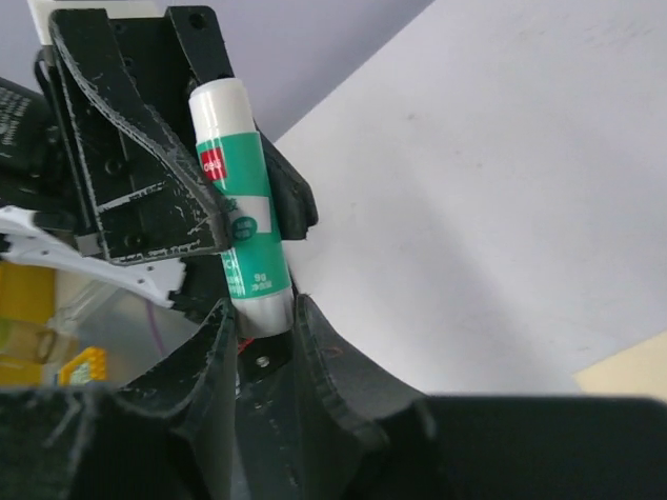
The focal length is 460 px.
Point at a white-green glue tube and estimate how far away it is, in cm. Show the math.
Position in the image: (229, 144)
Opposite edges: (214, 81), (271, 335)
Size in pixels = √((271 - 214)² + (335 - 81)²) = 260 px
Real size ≈ 7.7 cm
Distance = focal length × real size / size in pixels = 460 × 7.7 / 260 = 13.6 cm
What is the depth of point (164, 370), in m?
0.086
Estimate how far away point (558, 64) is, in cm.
51.7
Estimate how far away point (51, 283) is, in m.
2.852
